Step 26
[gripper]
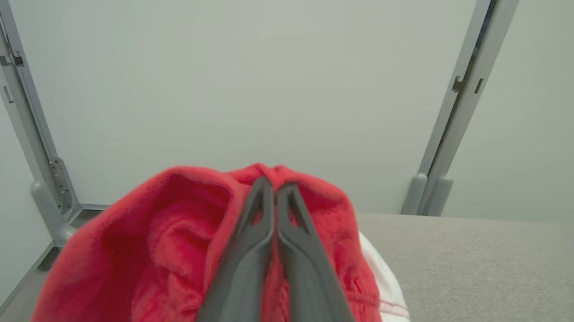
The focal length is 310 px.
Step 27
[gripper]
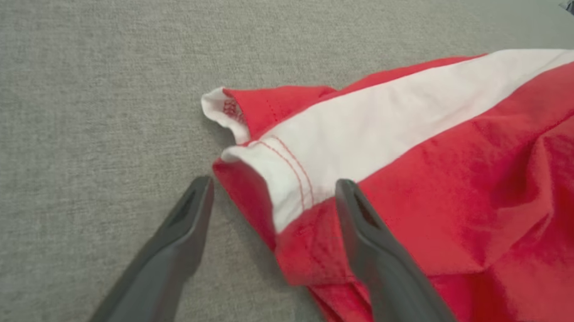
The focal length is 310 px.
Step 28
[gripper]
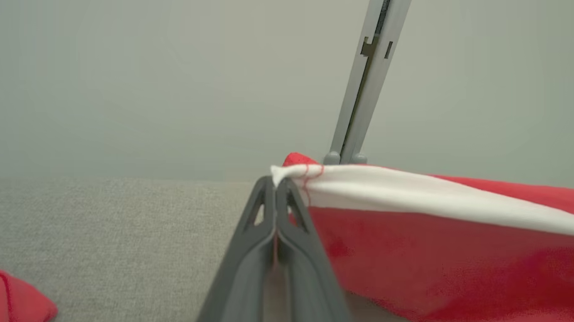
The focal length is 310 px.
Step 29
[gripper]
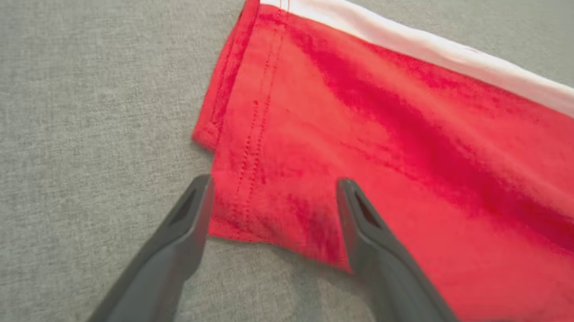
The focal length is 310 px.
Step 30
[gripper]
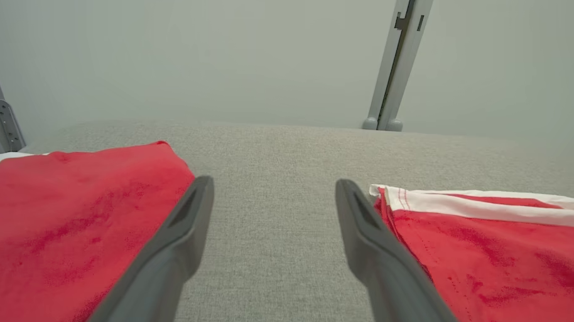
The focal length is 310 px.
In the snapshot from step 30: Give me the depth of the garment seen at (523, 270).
22.9 cm
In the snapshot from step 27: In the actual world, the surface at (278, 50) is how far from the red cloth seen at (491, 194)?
12.7 cm
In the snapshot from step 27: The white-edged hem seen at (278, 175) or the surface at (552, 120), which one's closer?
the white-edged hem seen at (278, 175)
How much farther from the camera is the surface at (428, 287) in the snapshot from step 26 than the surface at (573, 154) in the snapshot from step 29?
18.2 cm
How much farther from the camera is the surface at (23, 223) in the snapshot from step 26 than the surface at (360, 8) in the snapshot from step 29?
42.5 cm
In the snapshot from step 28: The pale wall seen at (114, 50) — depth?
53.7 cm
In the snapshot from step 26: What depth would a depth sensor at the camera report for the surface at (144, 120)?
73.0 cm
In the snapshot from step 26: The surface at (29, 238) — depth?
62.9 cm
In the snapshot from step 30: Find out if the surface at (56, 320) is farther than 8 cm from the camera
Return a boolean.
true
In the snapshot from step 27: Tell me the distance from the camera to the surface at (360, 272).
8.4 cm
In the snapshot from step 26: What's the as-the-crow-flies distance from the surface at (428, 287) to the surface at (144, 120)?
67.9 cm
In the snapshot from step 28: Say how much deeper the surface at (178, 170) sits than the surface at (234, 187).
35.6 cm
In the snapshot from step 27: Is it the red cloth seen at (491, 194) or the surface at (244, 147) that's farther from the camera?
the red cloth seen at (491, 194)
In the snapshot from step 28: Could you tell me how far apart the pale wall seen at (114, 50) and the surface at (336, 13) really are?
41.8 cm
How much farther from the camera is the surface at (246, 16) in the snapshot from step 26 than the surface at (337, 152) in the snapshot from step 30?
24.7 cm
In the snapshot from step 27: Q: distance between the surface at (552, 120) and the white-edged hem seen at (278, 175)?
13.9 cm
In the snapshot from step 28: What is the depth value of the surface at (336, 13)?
59.8 cm
